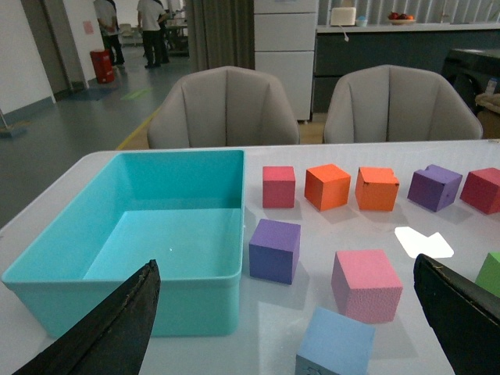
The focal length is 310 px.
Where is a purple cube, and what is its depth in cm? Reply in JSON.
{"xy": [434, 185], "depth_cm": 54.7}
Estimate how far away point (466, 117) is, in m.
0.927
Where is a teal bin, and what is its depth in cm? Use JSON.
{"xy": [169, 207], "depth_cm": 59.7}
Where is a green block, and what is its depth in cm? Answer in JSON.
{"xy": [488, 277], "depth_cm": 38.3}
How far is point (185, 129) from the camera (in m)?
1.020
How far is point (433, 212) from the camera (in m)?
0.565
